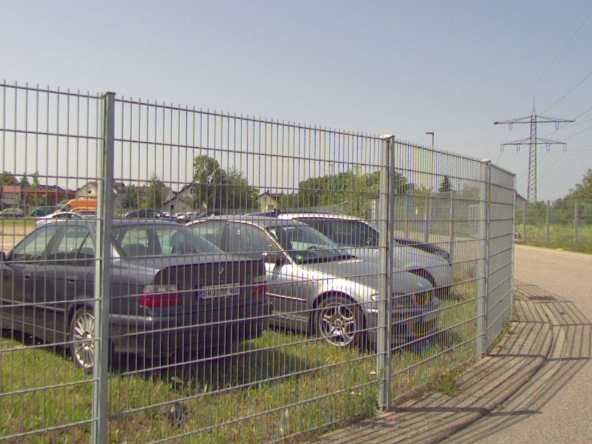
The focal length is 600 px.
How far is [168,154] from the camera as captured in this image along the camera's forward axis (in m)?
3.27

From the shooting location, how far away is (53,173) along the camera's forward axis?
2.82 m

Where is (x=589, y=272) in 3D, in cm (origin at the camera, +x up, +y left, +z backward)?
(-126, -752, -1684)

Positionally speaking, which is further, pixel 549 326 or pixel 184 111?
pixel 549 326

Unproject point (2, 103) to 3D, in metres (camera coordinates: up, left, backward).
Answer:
(0.52, 1.34, -2.61)

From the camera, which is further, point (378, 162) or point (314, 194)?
point (378, 162)

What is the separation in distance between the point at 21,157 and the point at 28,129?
173 mm

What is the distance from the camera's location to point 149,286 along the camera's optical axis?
15.9 feet

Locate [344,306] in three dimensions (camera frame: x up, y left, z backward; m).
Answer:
(-0.91, -0.52, -6.90)

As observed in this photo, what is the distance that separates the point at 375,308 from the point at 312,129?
2.96 metres

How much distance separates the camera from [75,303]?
5.34 m

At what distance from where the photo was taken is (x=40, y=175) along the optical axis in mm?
2812

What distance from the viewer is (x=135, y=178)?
123 inches

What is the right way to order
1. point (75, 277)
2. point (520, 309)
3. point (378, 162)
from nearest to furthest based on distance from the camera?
point (378, 162), point (75, 277), point (520, 309)

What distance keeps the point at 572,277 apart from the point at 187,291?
13.1m

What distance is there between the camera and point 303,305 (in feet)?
23.4

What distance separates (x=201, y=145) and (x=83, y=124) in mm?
758

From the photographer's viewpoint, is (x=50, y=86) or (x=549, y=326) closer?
(x=50, y=86)

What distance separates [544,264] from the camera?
18.8 meters

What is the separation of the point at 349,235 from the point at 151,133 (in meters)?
1.64

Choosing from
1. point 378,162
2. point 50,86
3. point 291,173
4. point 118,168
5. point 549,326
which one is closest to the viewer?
point 50,86

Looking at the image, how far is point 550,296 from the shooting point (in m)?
12.3

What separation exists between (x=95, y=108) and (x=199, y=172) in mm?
736
